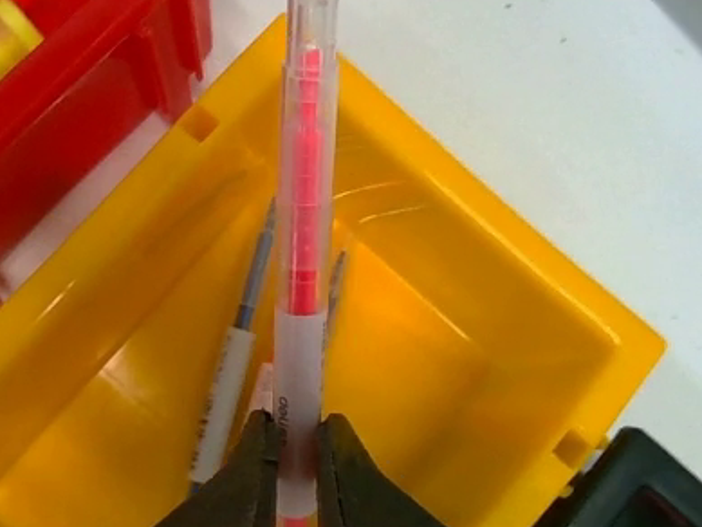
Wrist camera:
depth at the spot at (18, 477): 8.2 in
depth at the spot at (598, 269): 9.9 in
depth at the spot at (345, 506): 3.7 in
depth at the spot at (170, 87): 8.2 in
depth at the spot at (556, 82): 10.3 in
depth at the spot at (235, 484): 4.0 in
